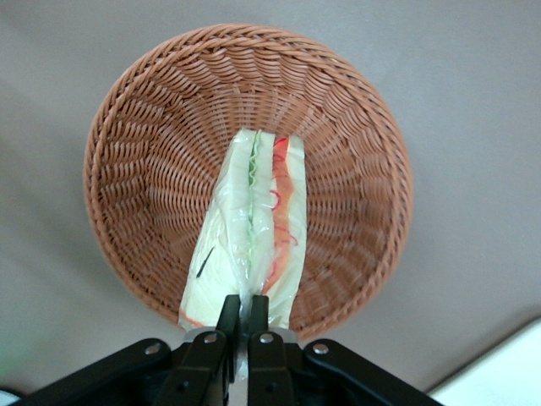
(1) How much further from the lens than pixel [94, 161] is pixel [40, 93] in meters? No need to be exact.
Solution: Approx. 0.05 m
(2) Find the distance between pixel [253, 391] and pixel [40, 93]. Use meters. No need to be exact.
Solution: Approx. 0.39 m
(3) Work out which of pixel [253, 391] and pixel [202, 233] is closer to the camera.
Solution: Pixel [253, 391]
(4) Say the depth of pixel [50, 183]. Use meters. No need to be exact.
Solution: Approx. 0.37 m
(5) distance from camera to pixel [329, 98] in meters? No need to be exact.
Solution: Approx. 0.28 m
